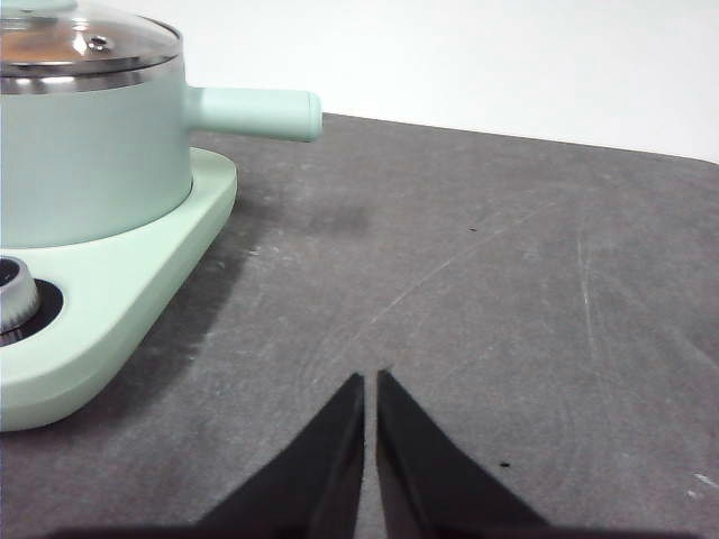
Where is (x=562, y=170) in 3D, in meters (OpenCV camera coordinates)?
(0.235, -0.118, 0.616)

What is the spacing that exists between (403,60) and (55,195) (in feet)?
1.678

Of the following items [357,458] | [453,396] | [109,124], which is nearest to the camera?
[357,458]

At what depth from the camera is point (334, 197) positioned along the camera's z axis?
1.599ft

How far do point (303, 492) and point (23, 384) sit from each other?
177mm

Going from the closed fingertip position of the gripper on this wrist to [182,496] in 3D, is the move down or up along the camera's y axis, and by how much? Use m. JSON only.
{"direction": "down", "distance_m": 0.070}

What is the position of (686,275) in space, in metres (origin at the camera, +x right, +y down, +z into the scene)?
(0.269, 0.007, 0.430)

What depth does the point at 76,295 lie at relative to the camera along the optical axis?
239mm

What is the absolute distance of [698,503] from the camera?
24.7 centimetres

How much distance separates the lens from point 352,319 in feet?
1.101

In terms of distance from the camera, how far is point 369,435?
0.852 feet

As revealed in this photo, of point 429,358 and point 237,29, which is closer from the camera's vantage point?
point 429,358

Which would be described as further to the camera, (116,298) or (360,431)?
(116,298)

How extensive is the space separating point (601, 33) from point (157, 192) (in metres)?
0.581

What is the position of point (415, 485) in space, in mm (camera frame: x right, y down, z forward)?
(7, 32, 75)

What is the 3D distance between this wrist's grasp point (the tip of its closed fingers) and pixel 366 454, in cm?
14.1

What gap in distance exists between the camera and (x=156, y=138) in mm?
286

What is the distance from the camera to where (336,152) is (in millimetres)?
585

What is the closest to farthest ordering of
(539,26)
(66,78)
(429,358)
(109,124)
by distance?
(66,78) → (109,124) → (429,358) → (539,26)

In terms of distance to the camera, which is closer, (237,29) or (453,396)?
(453,396)

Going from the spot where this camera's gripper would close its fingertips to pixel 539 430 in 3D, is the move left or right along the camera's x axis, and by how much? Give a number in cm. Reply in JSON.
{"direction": "right", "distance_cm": 9.1}

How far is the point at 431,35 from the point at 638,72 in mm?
267

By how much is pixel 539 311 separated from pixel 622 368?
6.5cm

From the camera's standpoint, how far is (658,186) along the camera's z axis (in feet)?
1.977

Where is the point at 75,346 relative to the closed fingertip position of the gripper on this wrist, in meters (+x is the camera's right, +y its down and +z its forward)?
(-0.123, 0.003, 0.090)

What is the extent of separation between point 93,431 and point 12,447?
0.034 metres

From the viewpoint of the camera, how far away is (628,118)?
0.679 metres
